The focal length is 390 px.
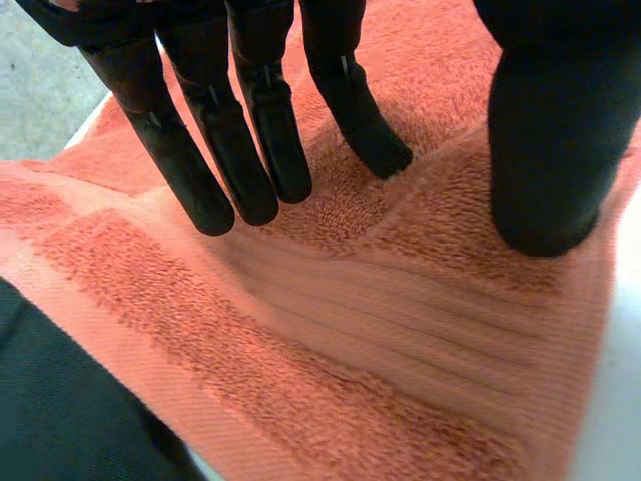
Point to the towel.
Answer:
(401, 332)

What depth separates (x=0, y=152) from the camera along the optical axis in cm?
52.0

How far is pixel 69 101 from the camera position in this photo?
1.821 feet

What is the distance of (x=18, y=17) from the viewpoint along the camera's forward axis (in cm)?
49.9

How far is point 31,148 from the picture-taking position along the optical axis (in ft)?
1.773
